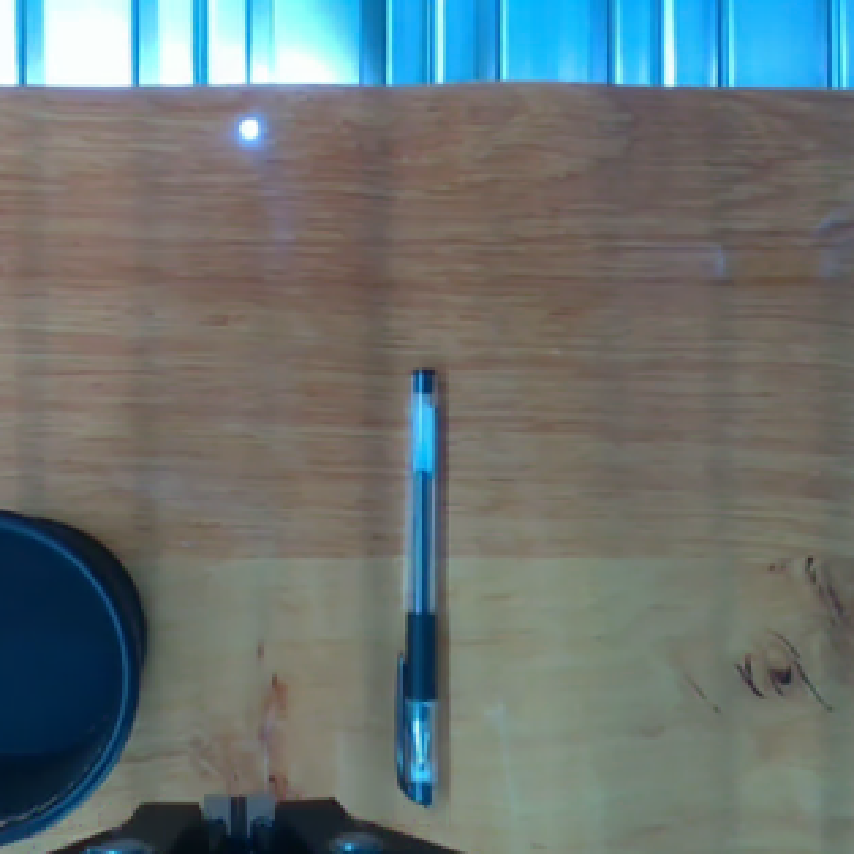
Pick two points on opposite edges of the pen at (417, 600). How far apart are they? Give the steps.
Physical size ≈ 14.3 cm
Edges: (417, 371), (417, 800)
Apparent size = 800 − 371 = 429 px
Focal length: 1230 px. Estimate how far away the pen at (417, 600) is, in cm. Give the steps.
Depth = focal length × physical size / apparent size = 1230 × 14.3 / 429 = 41.0 cm
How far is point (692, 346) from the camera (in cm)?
41.3
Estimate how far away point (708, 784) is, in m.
0.412
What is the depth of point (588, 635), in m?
0.412
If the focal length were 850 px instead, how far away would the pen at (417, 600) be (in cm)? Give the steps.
Depth = focal length × physical size / apparent size = 850 × 14.3 / 429 = 28.3 cm
